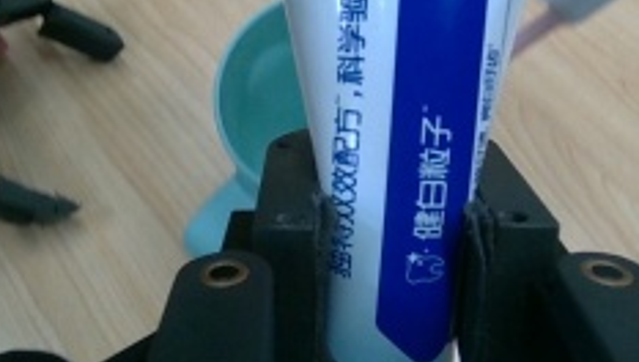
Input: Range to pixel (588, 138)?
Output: ~29.3 cm
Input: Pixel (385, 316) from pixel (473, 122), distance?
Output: ~3.0 cm
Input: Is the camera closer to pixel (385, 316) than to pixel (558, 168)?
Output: yep
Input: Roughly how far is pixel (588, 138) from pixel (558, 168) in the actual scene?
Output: ~2.4 cm
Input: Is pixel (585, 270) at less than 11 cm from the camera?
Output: yep
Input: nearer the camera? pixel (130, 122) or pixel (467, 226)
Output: pixel (467, 226)
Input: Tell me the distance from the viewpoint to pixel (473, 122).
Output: ~7.7 cm
